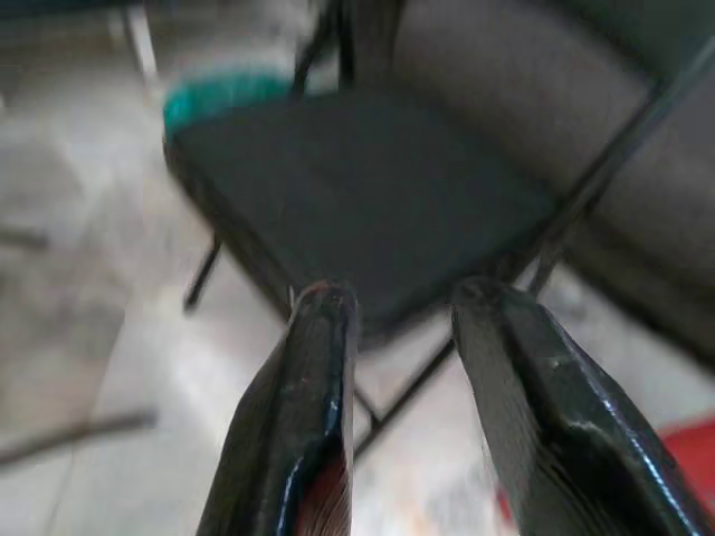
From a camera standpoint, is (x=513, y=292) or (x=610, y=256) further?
(x=610, y=256)

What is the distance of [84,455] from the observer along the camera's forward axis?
2.328 ft

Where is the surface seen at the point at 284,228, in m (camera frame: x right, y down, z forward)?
(-0.075, -0.036, 0.466)

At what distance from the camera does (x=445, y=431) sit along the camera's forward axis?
802 millimetres

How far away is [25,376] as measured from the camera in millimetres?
773

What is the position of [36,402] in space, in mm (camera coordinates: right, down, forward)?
(-538, 234, 754)

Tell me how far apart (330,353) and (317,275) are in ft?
1.200

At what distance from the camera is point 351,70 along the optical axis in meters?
0.824

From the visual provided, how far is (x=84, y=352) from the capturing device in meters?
0.803

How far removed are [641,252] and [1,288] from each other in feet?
3.948

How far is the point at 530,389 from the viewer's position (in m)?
0.064

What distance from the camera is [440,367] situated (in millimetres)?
505

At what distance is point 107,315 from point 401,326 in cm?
66.4

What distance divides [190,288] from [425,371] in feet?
1.730

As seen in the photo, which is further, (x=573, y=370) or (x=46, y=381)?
(x=46, y=381)

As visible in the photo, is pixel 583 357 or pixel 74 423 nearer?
pixel 583 357

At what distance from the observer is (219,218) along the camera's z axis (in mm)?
490
